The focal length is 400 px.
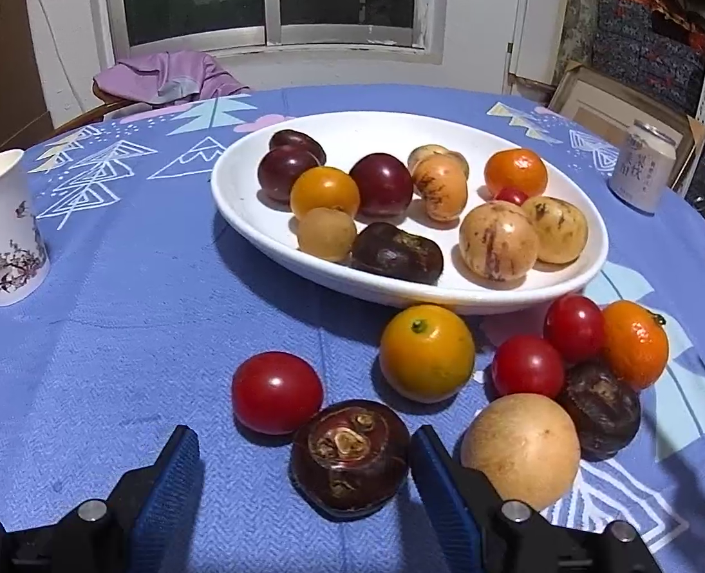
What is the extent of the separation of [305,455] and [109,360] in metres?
0.108

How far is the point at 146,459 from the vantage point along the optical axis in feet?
0.404

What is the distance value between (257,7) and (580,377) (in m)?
1.461

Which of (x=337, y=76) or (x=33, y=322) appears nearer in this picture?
(x=33, y=322)

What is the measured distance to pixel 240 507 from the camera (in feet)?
0.379

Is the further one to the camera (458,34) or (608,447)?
(458,34)

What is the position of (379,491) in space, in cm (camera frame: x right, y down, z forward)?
(1.0, 6.2, 10.9)

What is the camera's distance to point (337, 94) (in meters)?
0.490

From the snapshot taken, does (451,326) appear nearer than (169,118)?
Yes

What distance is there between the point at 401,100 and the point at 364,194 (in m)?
0.343

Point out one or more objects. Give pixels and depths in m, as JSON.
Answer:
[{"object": "blue-clothed counter", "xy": [52, 360], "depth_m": 0.151}, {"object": "tan round fruit", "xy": [522, 449], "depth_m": 0.110}, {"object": "red tomato", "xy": [277, 391], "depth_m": 0.125}, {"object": "yellow-orange fruit", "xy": [427, 353], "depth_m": 0.135}, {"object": "purple garment", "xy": [171, 74], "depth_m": 0.849}, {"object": "white plate", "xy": [245, 193], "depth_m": 0.244}]

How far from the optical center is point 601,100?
110.5 cm

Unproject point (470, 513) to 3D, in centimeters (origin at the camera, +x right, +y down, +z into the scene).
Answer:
(2.7, 4.8, 7.4)

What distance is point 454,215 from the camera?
233 millimetres

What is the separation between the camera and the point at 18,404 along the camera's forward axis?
0.129m

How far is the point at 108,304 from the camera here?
18.4 cm

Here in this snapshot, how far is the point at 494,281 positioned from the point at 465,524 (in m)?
0.148

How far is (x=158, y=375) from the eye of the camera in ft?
0.502
